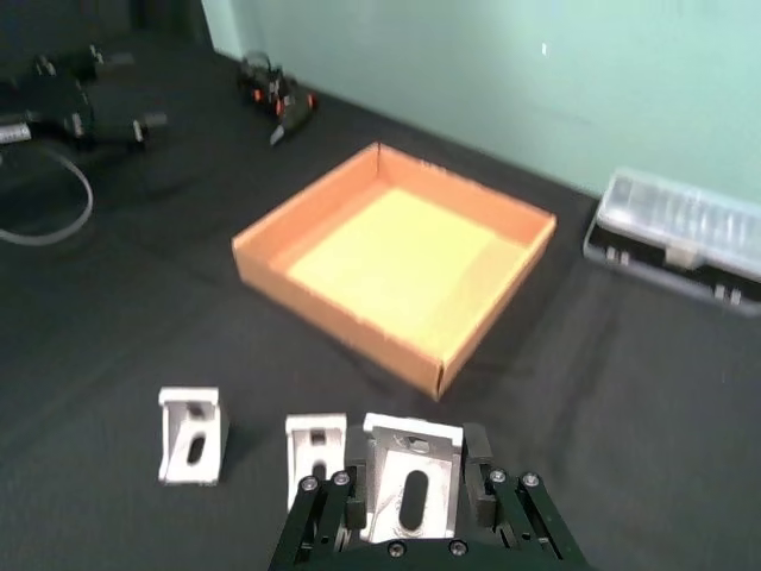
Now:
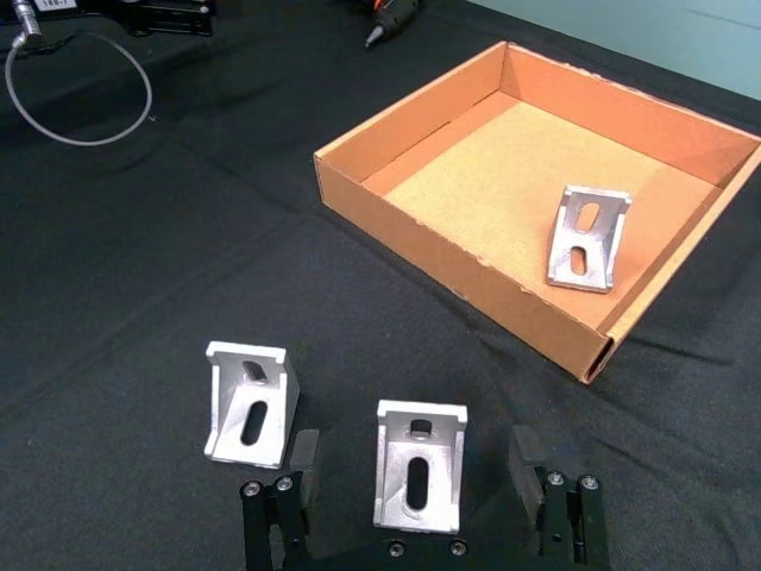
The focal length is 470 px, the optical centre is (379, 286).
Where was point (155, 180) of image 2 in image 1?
[96, 265]
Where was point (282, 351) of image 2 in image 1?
[215, 395]
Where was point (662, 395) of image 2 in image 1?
[486, 400]
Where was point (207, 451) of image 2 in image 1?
[161, 476]
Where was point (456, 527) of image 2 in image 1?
hidden
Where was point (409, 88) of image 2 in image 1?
[307, 179]
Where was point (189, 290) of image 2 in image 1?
[135, 355]
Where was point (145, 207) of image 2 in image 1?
[90, 289]
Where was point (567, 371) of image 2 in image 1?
[423, 390]
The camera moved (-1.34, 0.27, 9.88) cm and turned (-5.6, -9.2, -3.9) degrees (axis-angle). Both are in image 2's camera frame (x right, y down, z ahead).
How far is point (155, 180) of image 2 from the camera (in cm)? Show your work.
Same point in image 1: (96, 265)
Lens distortion: small
Corrected for the turn = (96, 265) rotated by (5.6, 9.2, 3.9) degrees = (192, 206)
Parallax in x = 192 - 155 = 37 px
Pixels from centre = 192 - 379 = -187 px
Depth = (focal length * move right - pixels from centre * move ahead) / parallax = (470 * (-1.34) - (-187) * 9.88) / 37 = (-629.8 - (-1847.56)) / 37 = 1217.76 / 37 = 32.9 cm
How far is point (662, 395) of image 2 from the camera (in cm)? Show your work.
Same point in image 1: (486, 400)
Lens distortion: small
Corrected for the turn = (486, 400) rotated by (5.6, 9.2, 3.9) degrees = (559, 366)
Parallax in x = 559 - 662 = -103 px
Pixels from centre = 559 - 379 = 180 px
Depth = (focal length * move right - pixels from centre * move ahead) / parallax = (470 * (-1.34) - 180 * 9.88) / (-103) = (-629.8 - 1778.4) / (-103) = -2408.2 / (-103) = 23.4 cm
